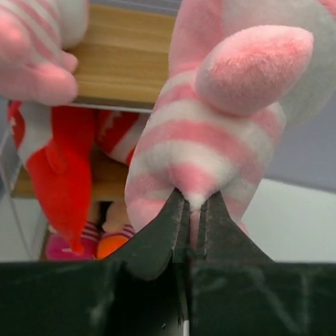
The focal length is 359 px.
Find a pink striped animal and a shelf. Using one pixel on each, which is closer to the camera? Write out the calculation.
Pink striped animal: at (257, 85), depth ≈ 12.5 cm
Shelf: at (124, 57), depth ≈ 40.1 cm
Comparison: 12.5 < 40.1
Answer: pink striped animal
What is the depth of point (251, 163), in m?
0.142
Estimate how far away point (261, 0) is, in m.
0.133
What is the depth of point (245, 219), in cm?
79.4
